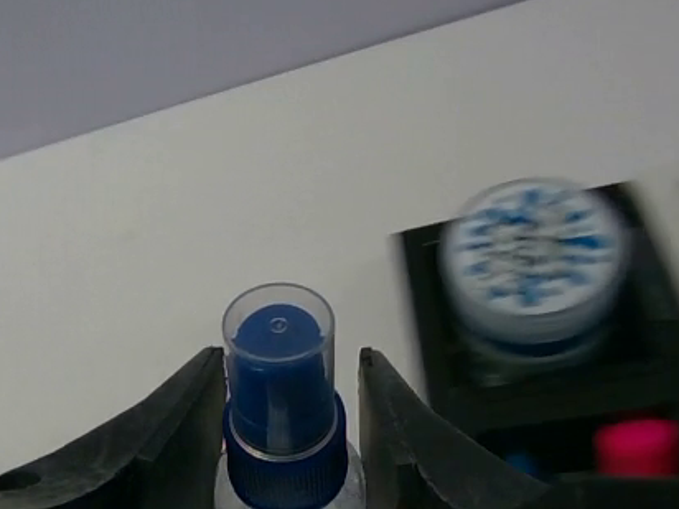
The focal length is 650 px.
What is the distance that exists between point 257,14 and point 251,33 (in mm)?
19

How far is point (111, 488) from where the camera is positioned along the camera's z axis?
2.78 inches

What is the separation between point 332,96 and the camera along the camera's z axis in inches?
21.92

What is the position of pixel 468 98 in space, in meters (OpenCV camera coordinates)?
(0.101, -0.123, 0.518)

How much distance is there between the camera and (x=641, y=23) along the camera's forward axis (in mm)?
514

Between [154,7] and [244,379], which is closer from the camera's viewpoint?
[244,379]

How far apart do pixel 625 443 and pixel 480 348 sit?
2.45 inches

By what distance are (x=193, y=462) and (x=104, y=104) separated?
0.54 m

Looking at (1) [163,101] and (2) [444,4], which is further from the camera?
(1) [163,101]

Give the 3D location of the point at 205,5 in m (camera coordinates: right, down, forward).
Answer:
(-0.108, -0.200, 0.523)

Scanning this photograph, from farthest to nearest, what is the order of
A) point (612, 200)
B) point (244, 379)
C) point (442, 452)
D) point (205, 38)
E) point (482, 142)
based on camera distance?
point (205, 38) > point (482, 142) > point (612, 200) > point (244, 379) > point (442, 452)

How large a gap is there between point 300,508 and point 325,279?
33.9 cm

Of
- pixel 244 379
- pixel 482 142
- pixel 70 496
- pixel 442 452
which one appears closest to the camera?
pixel 70 496

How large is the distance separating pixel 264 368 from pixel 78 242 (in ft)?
1.59

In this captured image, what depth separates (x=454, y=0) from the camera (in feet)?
1.80

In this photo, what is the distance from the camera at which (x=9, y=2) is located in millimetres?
497

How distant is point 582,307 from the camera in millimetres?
231

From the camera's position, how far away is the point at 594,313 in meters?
0.24

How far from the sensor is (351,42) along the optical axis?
56.9 cm

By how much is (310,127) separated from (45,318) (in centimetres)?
26.5

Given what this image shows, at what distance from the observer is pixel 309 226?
19.27 inches

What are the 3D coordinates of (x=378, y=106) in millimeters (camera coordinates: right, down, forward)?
(31, -121, 538)

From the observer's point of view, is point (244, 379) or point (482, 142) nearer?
point (244, 379)
